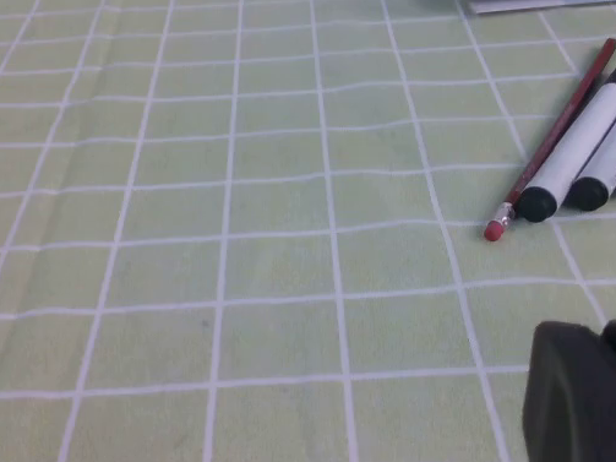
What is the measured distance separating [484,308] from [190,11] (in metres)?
0.312

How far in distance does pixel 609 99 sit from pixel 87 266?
0.260m

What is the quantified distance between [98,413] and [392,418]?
0.102 metres

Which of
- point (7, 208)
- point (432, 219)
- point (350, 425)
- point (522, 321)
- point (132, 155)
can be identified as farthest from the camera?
point (132, 155)

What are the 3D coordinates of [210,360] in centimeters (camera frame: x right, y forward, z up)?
(-3.6, 27.6, -4.8)

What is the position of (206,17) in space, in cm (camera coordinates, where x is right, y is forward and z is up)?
(-6.7, 49.1, 14.1)

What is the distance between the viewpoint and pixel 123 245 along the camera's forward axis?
0.327 meters

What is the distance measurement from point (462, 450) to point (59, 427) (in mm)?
137

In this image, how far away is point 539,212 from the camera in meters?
0.317

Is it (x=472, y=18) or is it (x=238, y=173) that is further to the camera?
(x=472, y=18)

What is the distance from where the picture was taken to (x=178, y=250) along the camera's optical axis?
323mm

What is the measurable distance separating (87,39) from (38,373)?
26.8cm

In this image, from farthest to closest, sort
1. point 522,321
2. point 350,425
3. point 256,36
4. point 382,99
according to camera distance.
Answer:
point 256,36 > point 382,99 > point 522,321 > point 350,425

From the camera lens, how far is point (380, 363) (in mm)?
271

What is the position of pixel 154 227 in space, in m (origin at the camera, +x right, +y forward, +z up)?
(-0.069, 0.335, 0.002)

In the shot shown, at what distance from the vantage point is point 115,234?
0.333 metres

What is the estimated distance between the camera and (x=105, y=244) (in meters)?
0.328

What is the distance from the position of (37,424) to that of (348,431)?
0.108 meters

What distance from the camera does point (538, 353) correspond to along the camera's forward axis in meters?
0.114

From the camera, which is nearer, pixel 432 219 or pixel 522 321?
pixel 522 321

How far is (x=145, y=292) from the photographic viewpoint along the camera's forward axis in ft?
1.000

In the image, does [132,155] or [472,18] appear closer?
[132,155]

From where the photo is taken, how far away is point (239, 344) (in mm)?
282
